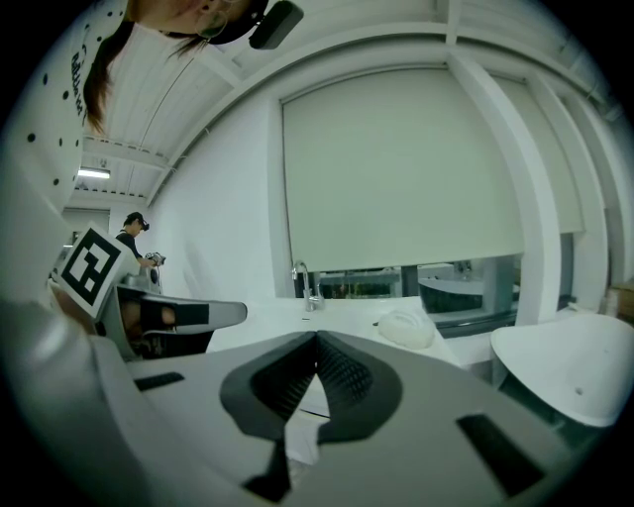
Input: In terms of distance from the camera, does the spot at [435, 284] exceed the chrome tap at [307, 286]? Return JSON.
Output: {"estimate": true}
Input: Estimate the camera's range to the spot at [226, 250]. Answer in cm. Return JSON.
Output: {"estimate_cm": 103.4}
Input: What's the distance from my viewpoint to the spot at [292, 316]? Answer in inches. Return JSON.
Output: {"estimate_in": 27.4}
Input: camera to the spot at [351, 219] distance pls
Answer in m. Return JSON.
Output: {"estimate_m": 0.846}
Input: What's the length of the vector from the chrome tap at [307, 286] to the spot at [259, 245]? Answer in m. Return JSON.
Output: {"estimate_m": 0.430}
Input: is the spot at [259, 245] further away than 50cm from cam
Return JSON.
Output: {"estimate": true}
